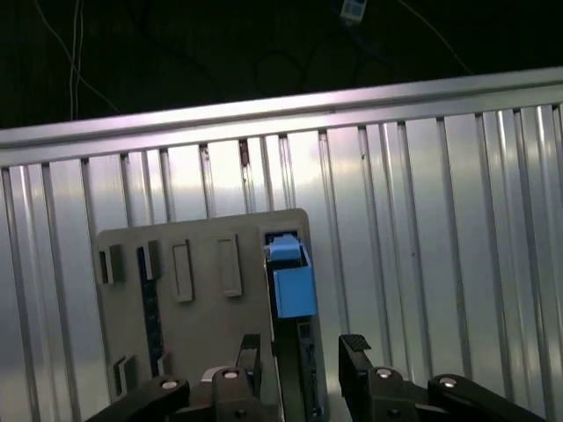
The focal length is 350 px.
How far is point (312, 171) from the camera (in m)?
0.35
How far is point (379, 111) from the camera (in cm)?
34.9
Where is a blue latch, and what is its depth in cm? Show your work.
Pixel: (288, 258)
Edges: (274, 279), (312, 272)
Size in pixels = sqrt((312 - 274)^2 + (279 - 272)^2) = 39 px
Real size: about 2.1 cm
Depth = focal length * real size / size in pixels = 350 * 2.1 / 39 = 18.8 cm
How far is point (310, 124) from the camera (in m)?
0.35
